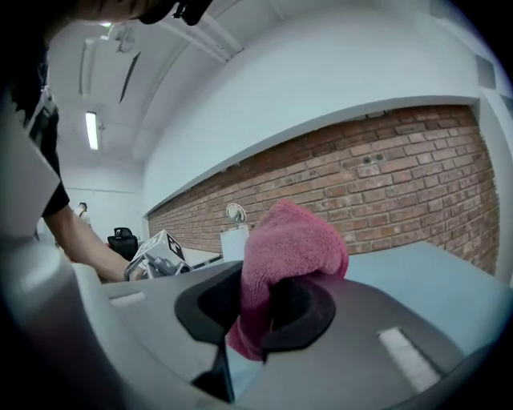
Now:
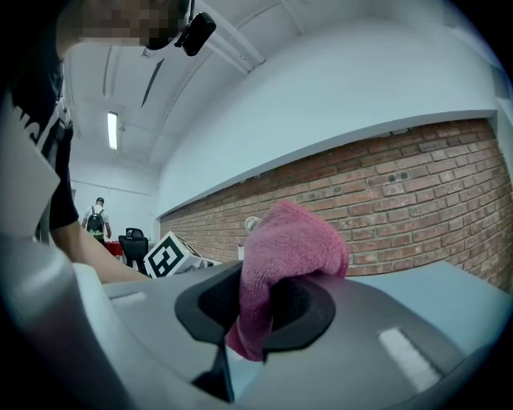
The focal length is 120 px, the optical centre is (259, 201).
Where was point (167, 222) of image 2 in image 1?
[154, 218]
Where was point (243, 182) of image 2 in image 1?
[224, 172]
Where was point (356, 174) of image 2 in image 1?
[331, 157]
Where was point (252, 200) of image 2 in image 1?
[234, 188]
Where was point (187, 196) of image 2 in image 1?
[171, 190]
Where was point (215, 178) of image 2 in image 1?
[196, 169]
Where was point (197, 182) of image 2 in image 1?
[180, 175]
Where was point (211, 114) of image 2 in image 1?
[190, 105]
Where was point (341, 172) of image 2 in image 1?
[316, 156]
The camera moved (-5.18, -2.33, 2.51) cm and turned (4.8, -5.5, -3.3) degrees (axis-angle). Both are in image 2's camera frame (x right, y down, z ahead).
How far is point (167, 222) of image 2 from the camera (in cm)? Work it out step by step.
Same point in image 1: (154, 218)
Lens distortion: too large to triangulate
Depth ≈ 245.0 cm
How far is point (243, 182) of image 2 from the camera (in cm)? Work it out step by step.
Same point in image 1: (224, 172)
Lens distortion: small
Without the rotation = (224, 172) rotated by (-4.8, 5.5, 3.3) degrees = (238, 181)
Disparity in x = 238 − 243 = -5 px, too small to triangulate
Depth ≈ 98.0 cm
